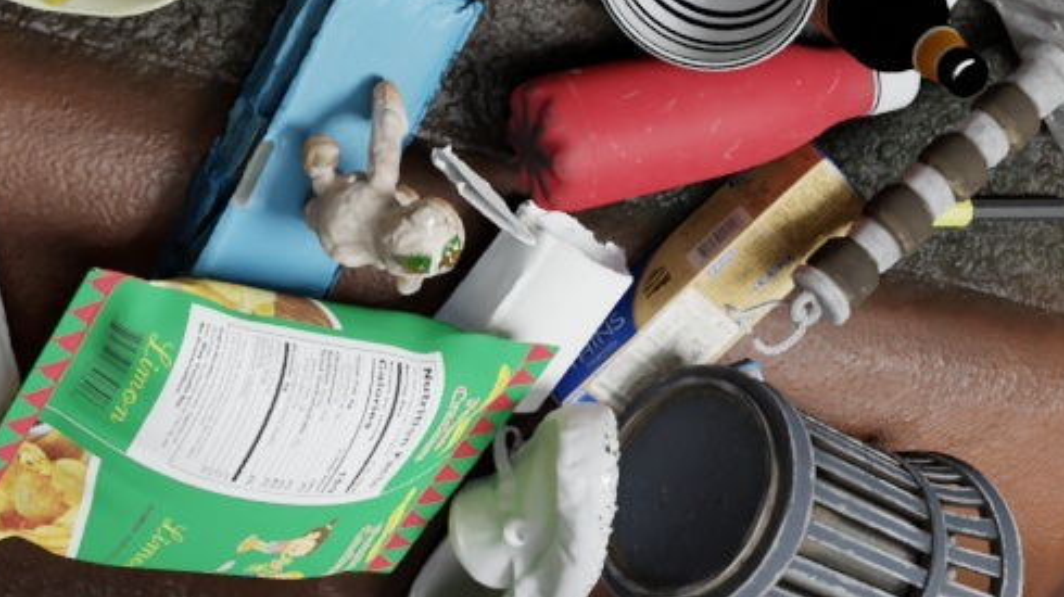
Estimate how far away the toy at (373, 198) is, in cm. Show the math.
Edges: (373, 88), (458, 261)
True size across the view ≈ 9.5 cm
Apparent size = √((458 - 373)² + (261 - 88)²) = 193 px
Focal length ≈ 1990 px
Depth = focal length × true size / apparent size = 1990 × 9.5 / 193 = 98.0 cm
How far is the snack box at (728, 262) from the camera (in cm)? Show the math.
Edges: (814, 146), (571, 401)
True size across the view ≈ 20.2 cm
Apparent size = √((814 - 571)² + (401 - 146)²) = 352 px
Depth = focal length × true size / apparent size = 1990 × 20.2 / 352 = 114.2 cm
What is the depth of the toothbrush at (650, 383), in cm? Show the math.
Edges: (494, 439), (761, 365)
True size across the view ≈ 16.5 cm
Apparent size = √((761 - 494)² + (439 - 365)²) = 277 px
Depth = focal length × true size / apparent size = 1990 × 16.5 / 277 = 118.5 cm
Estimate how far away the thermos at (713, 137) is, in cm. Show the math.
Edges: (520, 171), (917, 77)
True size across the view ≈ 22.3 cm
Apparent size = √((917 - 520)² + (171 - 77)²) = 408 px
Depth = focal length × true size / apparent size = 1990 × 22.3 / 408 = 108.8 cm
